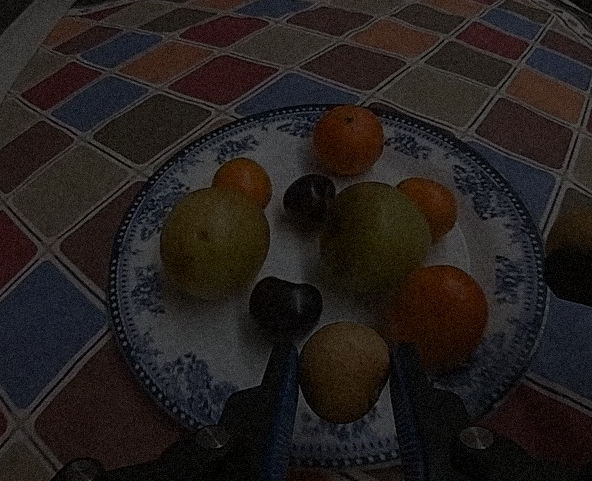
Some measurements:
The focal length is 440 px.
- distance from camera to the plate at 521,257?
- 20.0 cm
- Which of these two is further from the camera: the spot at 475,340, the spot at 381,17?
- the spot at 381,17
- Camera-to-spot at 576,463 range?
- 14.3 cm
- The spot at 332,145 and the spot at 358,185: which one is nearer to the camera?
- the spot at 358,185
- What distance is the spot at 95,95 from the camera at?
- 34.1 cm
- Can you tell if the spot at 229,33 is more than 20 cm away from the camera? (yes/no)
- yes
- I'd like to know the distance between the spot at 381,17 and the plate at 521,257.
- 33.2 cm
